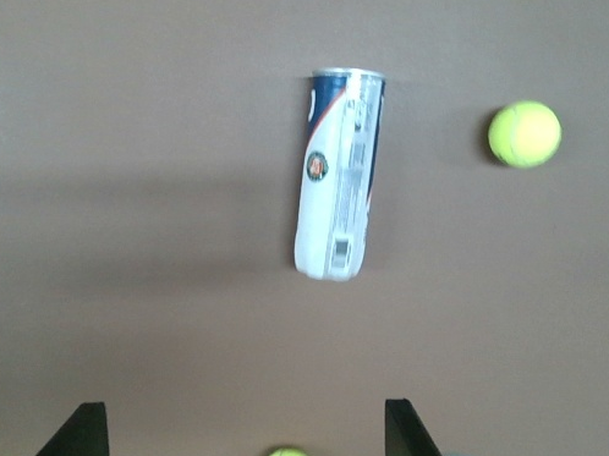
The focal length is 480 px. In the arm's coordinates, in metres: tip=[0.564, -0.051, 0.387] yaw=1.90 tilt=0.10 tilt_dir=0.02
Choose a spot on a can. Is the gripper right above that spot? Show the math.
Can: pixel (346, 95)
Where the gripper would land: (275, 217)
Gap right in the picture ≈ 0.071 m
Gap up in the picture ≈ 0.129 m
Picture right, in the arm's axes = (cos(yaw), sin(yaw)) = (cos(1.90), sin(1.90)) = (-0.323, 0.946)
Picture up, in the arm's axes = (-sin(yaw), cos(yaw)) = (-0.946, -0.323)
Move = gap right × picture right + gap up × picture up = 0.071 × (-0.323, 0.946) + 0.129 × (-0.946, -0.323) = (-0.145, 0.025) m
Target = tip + move = (0.564, -0.051) + (-0.145, 0.025) = (0.419, -0.026) m
Distance to move = √((-0.145)² + 0.025²) = 0.147 m
Lined up (within 0.02 m)? 0.147 ≥ 0.02, so no
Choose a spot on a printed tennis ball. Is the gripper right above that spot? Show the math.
Printed tennis ball: pixel (526, 128)
Where the gripper would land: (275, 217)
Gap right in the picture ≈ 0.252 m
Gap up in the picture ≈ 0.097 m
Picture right, in the arm's axes = (cos(yaw), sin(yaw)) = (cos(1.90), sin(1.90)) = (-0.323, 0.946)
Picture up, in the arm's axes = (-sin(yaw), cos(yaw)) = (-0.946, -0.323)
Move = gap right × picture right + gap up × picture up = 0.252 × (-0.323, 0.946) + 0.097 × (-0.946, -0.323) = (-0.173, 0.207) m
Target = tip + move = (0.564, -0.051) + (-0.173, 0.207) = (0.391, 0.156) m
Distance to move = √((-0.173)² + 0.207²) = 0.270 m
Lined up (within 0.02 m)? 0.270 ≥ 0.02, so no
